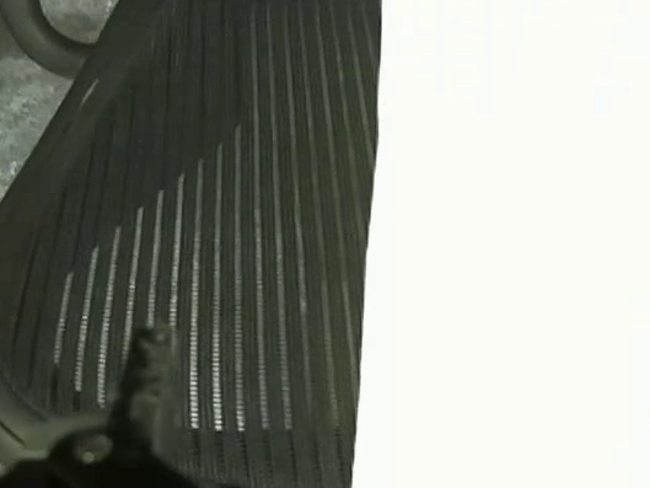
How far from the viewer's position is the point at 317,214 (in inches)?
18.04

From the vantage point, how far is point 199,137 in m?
0.48

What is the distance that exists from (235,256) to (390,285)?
7.8 centimetres

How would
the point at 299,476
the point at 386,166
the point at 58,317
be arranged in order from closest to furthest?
the point at 299,476
the point at 58,317
the point at 386,166

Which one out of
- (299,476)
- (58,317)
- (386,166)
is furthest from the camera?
(386,166)

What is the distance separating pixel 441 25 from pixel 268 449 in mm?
275

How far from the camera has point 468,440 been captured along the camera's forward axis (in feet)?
1.25

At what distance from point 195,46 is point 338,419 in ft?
0.80

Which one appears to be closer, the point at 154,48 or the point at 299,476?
the point at 299,476

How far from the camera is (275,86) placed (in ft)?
1.69

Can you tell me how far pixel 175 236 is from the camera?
44.2 cm

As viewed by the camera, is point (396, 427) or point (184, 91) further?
point (184, 91)

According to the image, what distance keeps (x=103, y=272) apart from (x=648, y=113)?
0.936 feet

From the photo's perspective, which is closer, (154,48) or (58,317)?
(58,317)

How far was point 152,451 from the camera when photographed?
0.387ft

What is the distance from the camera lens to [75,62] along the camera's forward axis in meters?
0.55

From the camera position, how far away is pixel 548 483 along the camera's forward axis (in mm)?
377

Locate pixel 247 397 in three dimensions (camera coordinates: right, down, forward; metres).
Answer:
(-0.034, 0.067, 0.391)

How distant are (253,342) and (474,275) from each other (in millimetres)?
108

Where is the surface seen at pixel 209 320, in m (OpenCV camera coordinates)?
(-0.054, 0.035, 0.415)

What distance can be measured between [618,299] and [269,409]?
0.546 feet

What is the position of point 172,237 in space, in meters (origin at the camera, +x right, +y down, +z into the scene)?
(-0.076, -0.003, 0.441)

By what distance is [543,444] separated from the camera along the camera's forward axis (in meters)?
0.39
